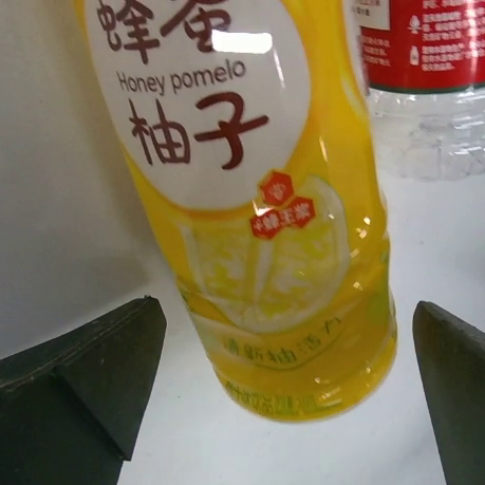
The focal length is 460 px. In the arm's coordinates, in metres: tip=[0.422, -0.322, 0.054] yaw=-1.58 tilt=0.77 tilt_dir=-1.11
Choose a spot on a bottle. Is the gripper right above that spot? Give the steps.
Bottle: pixel (230, 80)
Spot straight below the gripper: (286, 308)
Gap right in the image ~ -0.023 m
Gap up in the image ~ 0.076 m
Image right, in the arm's axes = (cos(yaw), sin(yaw)) = (cos(-1.58), sin(-1.58)) = (-0.009, -1.000)
Image up, in the arm's axes = (-sin(yaw), cos(yaw)) = (1.000, -0.009)
Move = gap right * image right + gap up * image up = -0.023 * (-0.009, -1.000) + 0.076 * (1.000, -0.009) = (0.076, 0.022) m
Goal = tip + move = (0.422, -0.322) + (0.076, 0.022) = (0.498, -0.300) m
Distance to move = sqrt(0.076**2 + 0.022**2) = 0.079 m
Lined up (within 0.02 m)? 0.079 >= 0.02, so no
